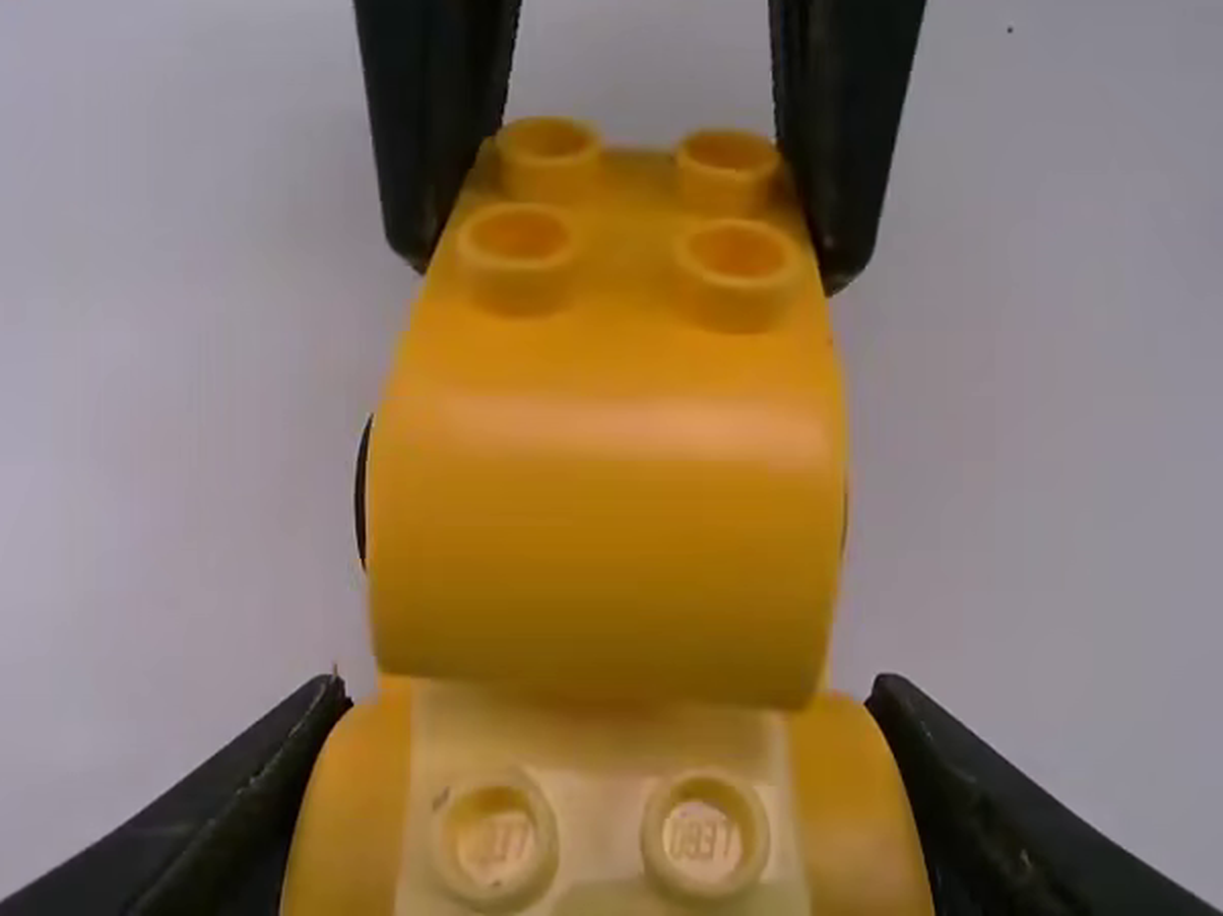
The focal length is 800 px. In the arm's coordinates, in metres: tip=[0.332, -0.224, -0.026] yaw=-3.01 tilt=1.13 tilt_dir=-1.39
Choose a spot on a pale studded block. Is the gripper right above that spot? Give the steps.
Pale studded block: at (604, 835)
Where the gripper would land: (594, 723)
Error right in the picture ≈ 0.004 m
Error up in the picture ≈ -0.018 m
Picture right, in the arm's axes = (cos(yaw), sin(yaw)) = (cos(-3.01), sin(-3.01)) = (-0.991, -0.131)
Picture up, in the arm's axes = (-sin(yaw), cos(yaw)) = (0.131, -0.991)
Move = error right × picture right + error up × picture up = 0.004 × (-0.991, -0.131) + (-0.018) × (0.131, -0.991) = (-0.006, 0.017) m
New position = tip + move = (0.332, -0.224) + (-0.006, 0.017) = (0.326, -0.207) m
Length of the move = √((-0.006)² + 0.017²) = 0.018 m
Lined up (within 0.02 m)? 0.018 < 0.02, so yes
